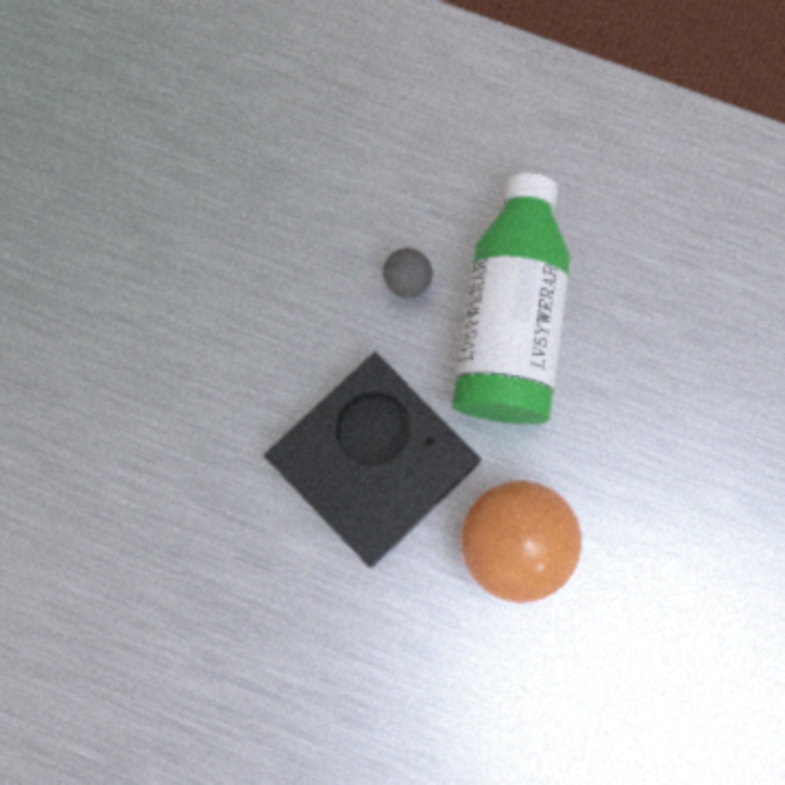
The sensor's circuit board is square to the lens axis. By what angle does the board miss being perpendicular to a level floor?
77°
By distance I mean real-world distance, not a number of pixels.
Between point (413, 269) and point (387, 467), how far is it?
114 millimeters
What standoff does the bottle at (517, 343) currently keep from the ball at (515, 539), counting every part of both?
36 millimeters
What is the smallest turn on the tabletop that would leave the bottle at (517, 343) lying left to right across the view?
81°
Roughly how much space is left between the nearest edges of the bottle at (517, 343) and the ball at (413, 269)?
24 millimeters
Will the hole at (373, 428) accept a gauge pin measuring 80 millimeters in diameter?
nope
